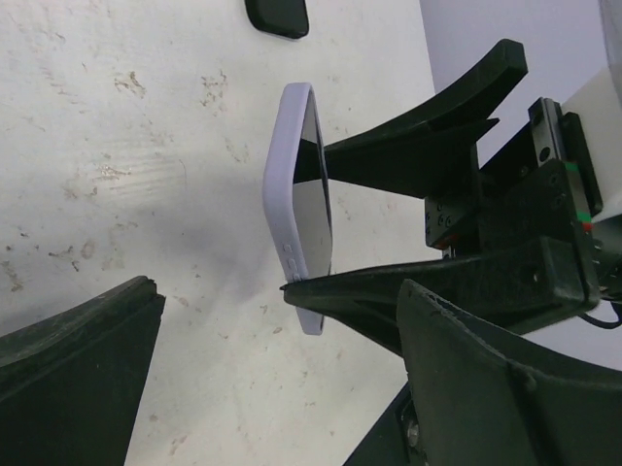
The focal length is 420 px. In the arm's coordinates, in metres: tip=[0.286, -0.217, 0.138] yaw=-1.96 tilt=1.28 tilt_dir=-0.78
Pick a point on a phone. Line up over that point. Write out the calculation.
Phone: at (295, 179)
Spot straight below the gripper: (94, 297)
Error right in the image: about 0.014 m
Error up in the image: about 0.043 m
Image right, in the arm's axes = (cos(yaw), sin(yaw)) = (cos(-1.96), sin(-1.96)) = (-0.379, -0.925)
Image up, in the arm's axes = (-sin(yaw), cos(yaw)) = (0.925, -0.379)
Move = error right * image right + error up * image up = 0.014 * (-0.379, -0.925) + 0.043 * (0.925, -0.379) = (0.034, -0.029) m
Goal = tip + move = (0.286, -0.217) + (0.034, -0.029) = (0.320, -0.246) m
Length of the move = sqrt(0.034^2 + (-0.029)^2) = 0.045 m
Lined up before moving (within 0.02 m)? 0.045 >= 0.02, so no
